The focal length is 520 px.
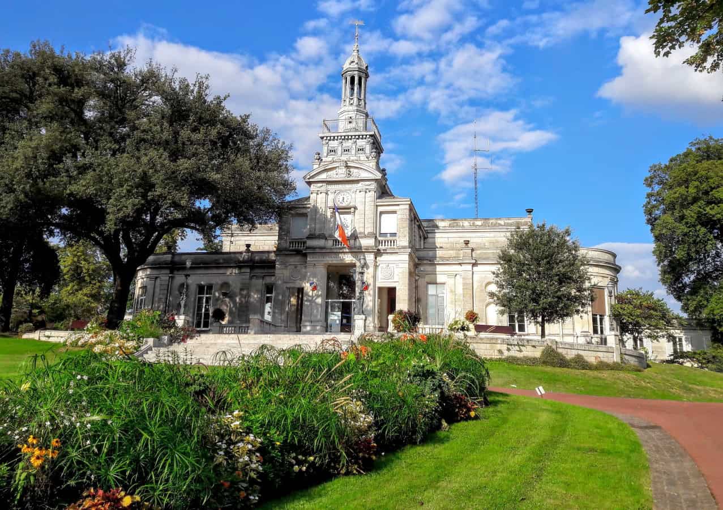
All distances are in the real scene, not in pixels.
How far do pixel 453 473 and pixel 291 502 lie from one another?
2413 mm

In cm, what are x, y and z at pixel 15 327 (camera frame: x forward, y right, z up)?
(3409, -2272, -473)

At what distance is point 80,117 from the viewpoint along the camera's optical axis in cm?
2659

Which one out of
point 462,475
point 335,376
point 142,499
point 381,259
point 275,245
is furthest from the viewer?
point 275,245

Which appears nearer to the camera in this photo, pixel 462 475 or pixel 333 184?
pixel 462 475

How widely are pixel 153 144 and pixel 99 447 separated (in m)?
23.4

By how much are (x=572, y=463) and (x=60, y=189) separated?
79.4 feet

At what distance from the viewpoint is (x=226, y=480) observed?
17.4 feet

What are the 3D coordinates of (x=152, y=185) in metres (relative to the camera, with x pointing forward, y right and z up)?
(24.69, -9.94, 3.29)

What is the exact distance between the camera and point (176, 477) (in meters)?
4.78

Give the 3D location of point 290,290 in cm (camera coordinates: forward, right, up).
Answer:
(3216, -438, -219)

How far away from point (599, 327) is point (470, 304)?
886 cm

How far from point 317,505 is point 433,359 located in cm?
614

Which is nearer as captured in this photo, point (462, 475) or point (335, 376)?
point (462, 475)

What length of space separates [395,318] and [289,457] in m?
16.8

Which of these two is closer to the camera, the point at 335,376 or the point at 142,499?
the point at 142,499

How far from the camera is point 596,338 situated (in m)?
32.0

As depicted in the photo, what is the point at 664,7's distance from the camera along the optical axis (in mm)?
7672

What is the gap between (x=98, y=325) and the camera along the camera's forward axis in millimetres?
23062

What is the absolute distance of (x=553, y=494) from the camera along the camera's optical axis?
6.45 metres

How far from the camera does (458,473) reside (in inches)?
280

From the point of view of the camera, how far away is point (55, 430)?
4.85 m

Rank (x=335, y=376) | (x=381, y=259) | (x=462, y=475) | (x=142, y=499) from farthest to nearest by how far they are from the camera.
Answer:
1. (x=381, y=259)
2. (x=335, y=376)
3. (x=462, y=475)
4. (x=142, y=499)
